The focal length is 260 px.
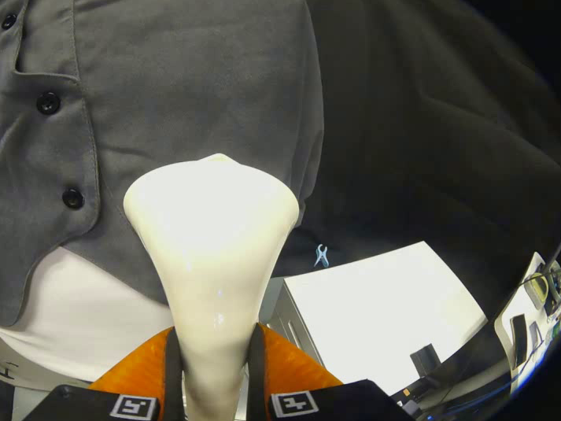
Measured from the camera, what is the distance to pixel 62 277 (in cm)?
14.3

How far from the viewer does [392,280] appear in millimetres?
654

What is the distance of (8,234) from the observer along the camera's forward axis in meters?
0.114

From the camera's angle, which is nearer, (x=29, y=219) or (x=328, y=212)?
(x=29, y=219)

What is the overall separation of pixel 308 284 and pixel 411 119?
2.506 ft

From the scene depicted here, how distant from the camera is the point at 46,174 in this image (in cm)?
11.7

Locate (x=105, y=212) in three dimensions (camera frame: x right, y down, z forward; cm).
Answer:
(-11.8, 0.0, 14.8)

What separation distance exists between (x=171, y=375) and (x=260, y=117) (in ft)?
0.594

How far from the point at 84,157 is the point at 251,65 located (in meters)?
0.129

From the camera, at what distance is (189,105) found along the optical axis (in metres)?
0.144

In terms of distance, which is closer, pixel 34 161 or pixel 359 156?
pixel 34 161

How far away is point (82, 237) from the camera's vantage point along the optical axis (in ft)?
0.477

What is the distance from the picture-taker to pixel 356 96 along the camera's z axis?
872mm

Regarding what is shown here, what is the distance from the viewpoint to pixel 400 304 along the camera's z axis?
1.927 ft

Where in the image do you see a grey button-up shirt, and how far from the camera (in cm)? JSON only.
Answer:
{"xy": [176, 68], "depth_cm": 12.8}

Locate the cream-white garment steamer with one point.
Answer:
(212, 250)

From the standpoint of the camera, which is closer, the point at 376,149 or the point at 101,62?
the point at 101,62

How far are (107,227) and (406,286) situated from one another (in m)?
0.728

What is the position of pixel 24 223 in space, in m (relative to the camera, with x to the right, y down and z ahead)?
(-0.189, 0.007, 0.122)
